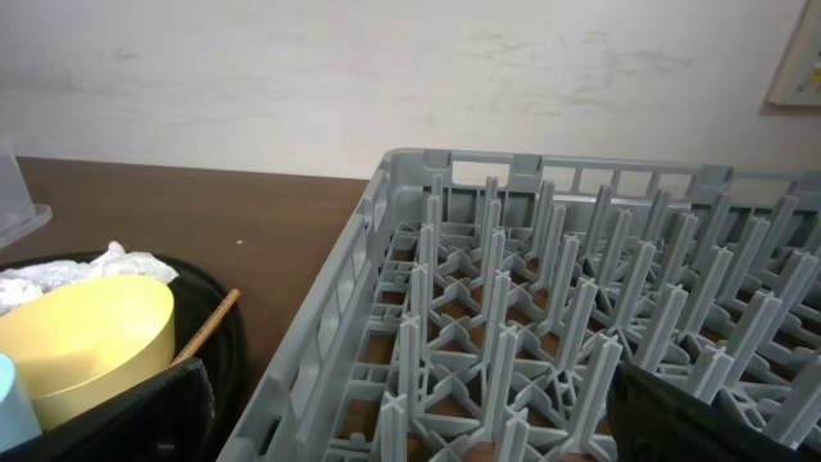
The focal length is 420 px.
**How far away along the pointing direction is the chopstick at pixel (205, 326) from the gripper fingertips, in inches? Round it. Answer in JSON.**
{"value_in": 7}

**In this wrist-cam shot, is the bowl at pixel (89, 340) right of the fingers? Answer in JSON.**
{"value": false}

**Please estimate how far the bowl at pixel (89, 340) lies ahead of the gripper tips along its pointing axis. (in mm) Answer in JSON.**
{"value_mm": 185}

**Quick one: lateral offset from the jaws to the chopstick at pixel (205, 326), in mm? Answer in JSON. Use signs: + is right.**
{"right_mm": -158}

